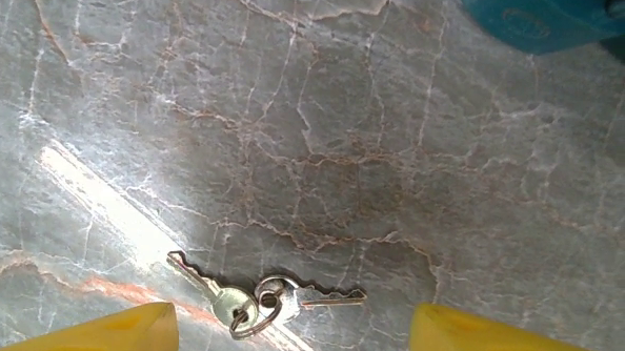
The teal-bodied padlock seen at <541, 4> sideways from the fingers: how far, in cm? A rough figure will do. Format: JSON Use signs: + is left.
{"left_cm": -5}
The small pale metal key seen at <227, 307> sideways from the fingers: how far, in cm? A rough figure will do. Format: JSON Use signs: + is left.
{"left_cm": 2}
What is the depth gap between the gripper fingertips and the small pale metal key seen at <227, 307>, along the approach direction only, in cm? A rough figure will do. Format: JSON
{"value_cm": 2}
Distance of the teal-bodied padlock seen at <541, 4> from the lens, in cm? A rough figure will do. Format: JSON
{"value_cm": 7}
